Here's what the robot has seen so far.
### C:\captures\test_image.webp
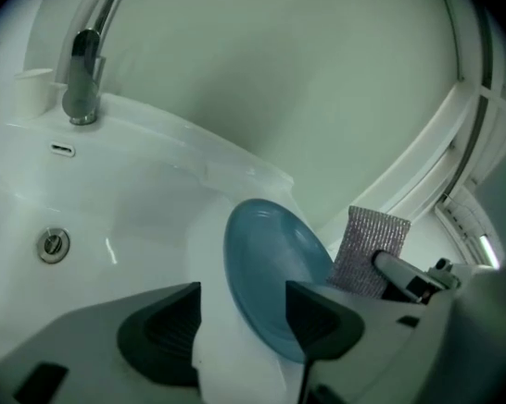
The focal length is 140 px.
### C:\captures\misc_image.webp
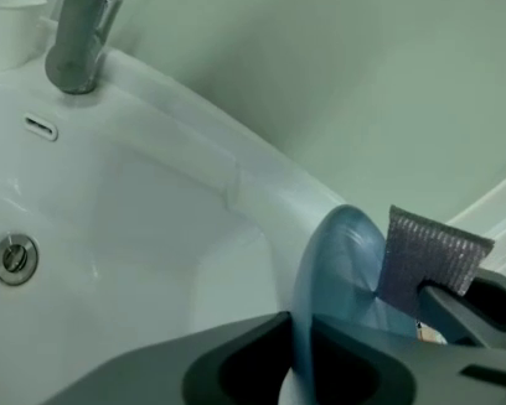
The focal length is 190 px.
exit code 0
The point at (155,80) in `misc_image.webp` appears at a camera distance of 0.218 meters.
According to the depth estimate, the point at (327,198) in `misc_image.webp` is 0.369 meters from the camera.
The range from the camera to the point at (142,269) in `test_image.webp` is 0.179 meters.
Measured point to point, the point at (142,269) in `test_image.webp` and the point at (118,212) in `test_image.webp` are 0.106 meters apart.
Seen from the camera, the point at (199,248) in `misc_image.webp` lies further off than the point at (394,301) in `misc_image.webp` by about 0.135 meters.
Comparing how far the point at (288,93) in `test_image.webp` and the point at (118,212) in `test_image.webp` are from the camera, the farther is the point at (288,93) in `test_image.webp`.
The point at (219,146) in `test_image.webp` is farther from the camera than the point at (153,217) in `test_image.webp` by 0.074 meters.
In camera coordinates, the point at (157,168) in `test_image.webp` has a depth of 0.197 meters.
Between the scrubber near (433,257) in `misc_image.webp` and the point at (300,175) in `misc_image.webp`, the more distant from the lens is the point at (300,175) in `misc_image.webp`.
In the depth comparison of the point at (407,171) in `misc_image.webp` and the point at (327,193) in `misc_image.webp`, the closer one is the point at (327,193) in `misc_image.webp`.
